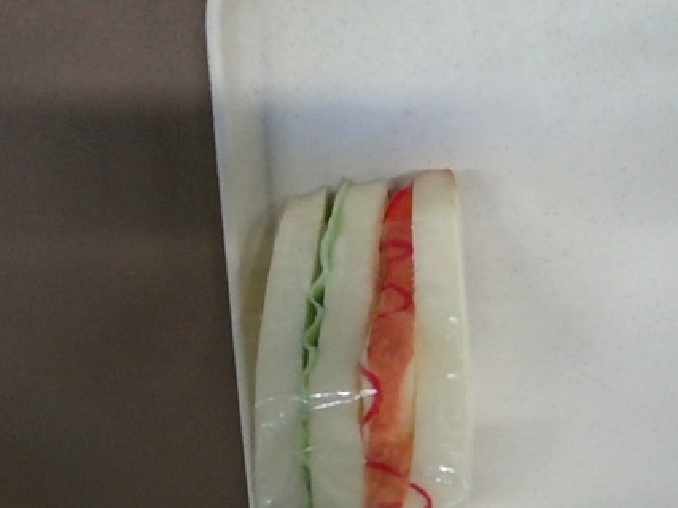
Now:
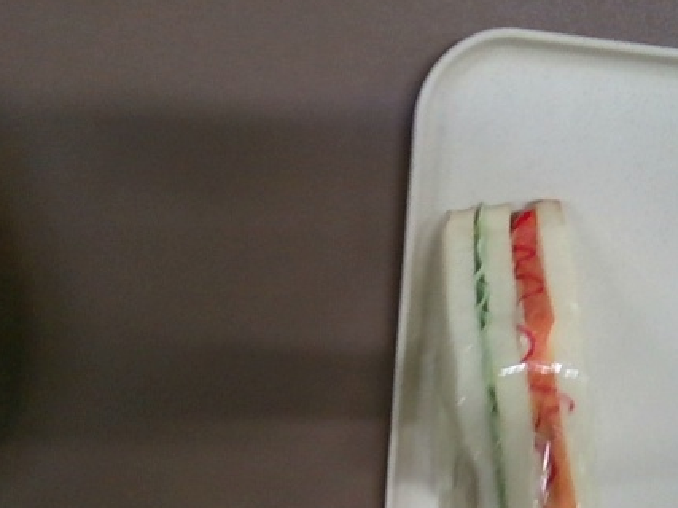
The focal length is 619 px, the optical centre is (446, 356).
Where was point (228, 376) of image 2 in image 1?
[6, 454]
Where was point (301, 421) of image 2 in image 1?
[127, 506]
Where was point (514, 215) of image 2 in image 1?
[390, 194]
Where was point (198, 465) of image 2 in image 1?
out of view
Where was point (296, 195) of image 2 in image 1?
[54, 179]
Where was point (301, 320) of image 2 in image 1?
[99, 367]
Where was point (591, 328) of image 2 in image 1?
[527, 349]
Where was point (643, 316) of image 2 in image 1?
[601, 326]
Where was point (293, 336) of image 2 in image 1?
[92, 391]
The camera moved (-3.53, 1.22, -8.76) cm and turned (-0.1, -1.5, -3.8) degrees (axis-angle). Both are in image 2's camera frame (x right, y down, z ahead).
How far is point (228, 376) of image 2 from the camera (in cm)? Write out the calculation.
Same point in image 1: (6, 454)
Lens distortion: small
Without the rotation = (6, 454) rotated by (0.1, 1.5, 3.8) degrees = (25, 423)
Disparity in x = 25 − 228 = -203 px
Pixels from centre = 25 − 446 = -421 px
Depth = (focal length × move right − pixels from centre × move ahead) / disparity = (619 × (-3.53) − (-421) × (-8.76)) / (-203) = (-2185.07 − 3687.96) / (-203) = -5873.03 / (-203) = 28.9 cm
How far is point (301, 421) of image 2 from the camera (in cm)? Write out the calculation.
Same point in image 1: (127, 506)
Lens distortion: small
Without the rotation = (127, 506) rotated by (0.1, 1.5, 3.8) degrees = (138, 482)
Disparity in x = 138 − 301 = -163 px
Pixels from centre = 138 − 446 = -308 px
Depth = (focal length × move right − pixels from centre × move ahead) / disparity = (619 × (-3.53) − (-308) × (-8.76)) / (-163) = (-2185.07 − 2698.08) / (-163) = -4883.15 / (-163) = 30.0 cm
